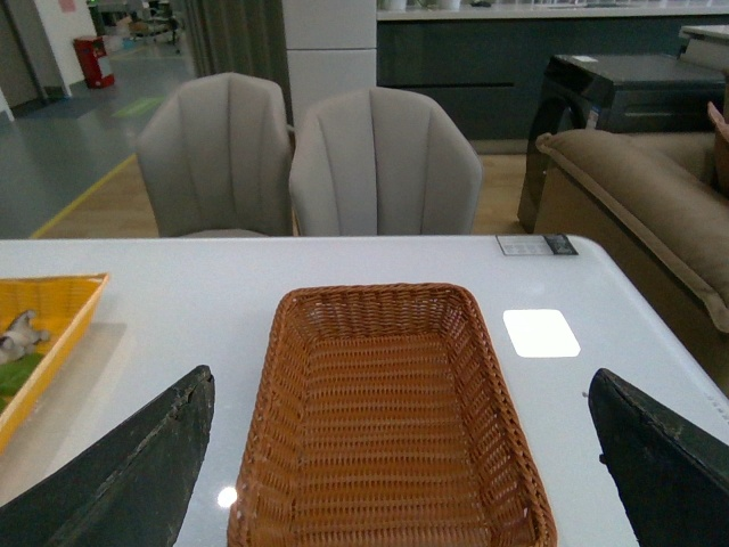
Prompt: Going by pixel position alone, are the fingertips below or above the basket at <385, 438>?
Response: Above.

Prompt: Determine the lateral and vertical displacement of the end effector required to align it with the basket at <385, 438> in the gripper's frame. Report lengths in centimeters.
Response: Right: 1.2 centimeters / down: 30.1 centimeters.

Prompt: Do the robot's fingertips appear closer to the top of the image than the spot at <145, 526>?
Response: Yes.

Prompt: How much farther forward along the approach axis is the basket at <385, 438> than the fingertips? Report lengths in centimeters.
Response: ~24.2 centimeters.

